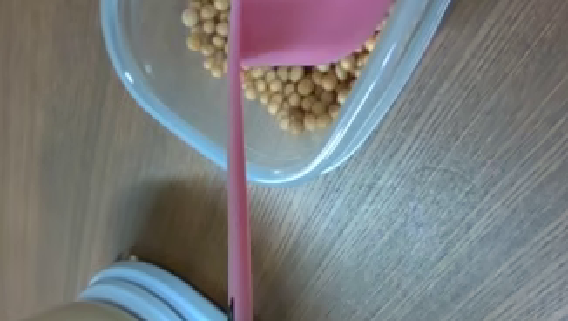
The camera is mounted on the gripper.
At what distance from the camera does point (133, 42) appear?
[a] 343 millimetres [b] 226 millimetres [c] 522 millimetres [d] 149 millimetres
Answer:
[b]
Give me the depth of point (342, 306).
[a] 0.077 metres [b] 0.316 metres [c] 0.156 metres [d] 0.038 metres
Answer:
[b]
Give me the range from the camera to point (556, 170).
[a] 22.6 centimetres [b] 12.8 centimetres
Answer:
[a]
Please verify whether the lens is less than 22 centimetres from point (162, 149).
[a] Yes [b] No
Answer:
[b]
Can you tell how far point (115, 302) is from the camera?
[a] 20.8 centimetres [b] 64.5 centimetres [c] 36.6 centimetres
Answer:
[c]
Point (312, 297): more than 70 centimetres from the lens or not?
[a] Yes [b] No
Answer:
[b]
